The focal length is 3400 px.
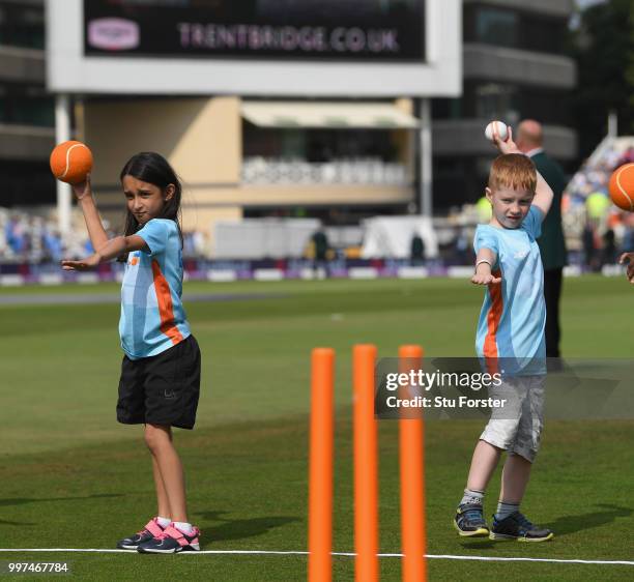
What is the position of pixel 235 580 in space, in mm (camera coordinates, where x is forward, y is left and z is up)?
(14281, 341, -1215)

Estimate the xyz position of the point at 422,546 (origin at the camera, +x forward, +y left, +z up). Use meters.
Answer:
(10.99, -0.34, -0.82)

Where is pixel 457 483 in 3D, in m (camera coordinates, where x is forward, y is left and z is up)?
(20.31, -0.84, -1.15)

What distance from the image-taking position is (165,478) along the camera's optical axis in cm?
1578

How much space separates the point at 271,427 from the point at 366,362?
15.7 metres

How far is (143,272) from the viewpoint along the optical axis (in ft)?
51.6

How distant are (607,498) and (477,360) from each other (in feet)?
18.7

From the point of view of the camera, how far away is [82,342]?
1849 inches

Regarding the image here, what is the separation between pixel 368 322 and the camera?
54375 mm

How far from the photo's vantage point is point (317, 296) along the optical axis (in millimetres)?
75562

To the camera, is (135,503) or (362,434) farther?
(135,503)

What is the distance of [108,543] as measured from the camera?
16.3 metres

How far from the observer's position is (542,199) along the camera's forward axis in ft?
58.3

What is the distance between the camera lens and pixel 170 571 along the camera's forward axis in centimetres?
1484

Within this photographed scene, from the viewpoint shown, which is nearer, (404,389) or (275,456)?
(404,389)

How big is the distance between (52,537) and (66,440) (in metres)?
8.63

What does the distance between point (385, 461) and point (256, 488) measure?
279 centimetres

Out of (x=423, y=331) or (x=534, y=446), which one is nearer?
(x=534, y=446)

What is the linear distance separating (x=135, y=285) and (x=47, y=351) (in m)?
28.1

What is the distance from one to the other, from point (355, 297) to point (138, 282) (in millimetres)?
58360

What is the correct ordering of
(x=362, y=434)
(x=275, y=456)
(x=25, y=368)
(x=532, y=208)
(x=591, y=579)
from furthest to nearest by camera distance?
(x=25, y=368) > (x=275, y=456) > (x=532, y=208) > (x=591, y=579) > (x=362, y=434)

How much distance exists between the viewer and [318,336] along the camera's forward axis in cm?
4828

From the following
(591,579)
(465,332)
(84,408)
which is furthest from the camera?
(465,332)
